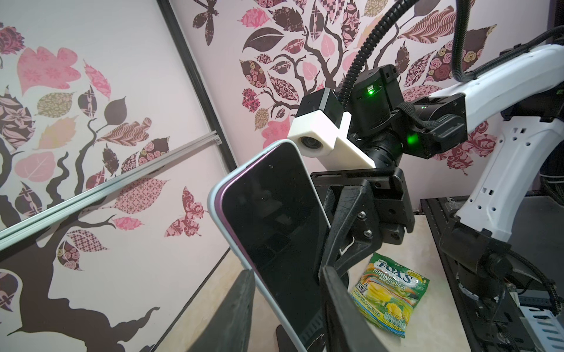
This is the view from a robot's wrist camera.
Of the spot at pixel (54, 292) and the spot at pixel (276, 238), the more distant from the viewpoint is the spot at pixel (54, 292).
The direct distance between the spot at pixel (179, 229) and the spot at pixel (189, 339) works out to 12.3 inches.
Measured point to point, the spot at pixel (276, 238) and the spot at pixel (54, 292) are 24.7 inches apart.
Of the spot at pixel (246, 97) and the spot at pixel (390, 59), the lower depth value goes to the spot at pixel (390, 59).
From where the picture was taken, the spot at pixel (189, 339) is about 20.7 inches away.
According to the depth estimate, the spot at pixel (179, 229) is 27.9 inches from the camera.
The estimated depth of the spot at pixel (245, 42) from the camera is 27.8 inches.
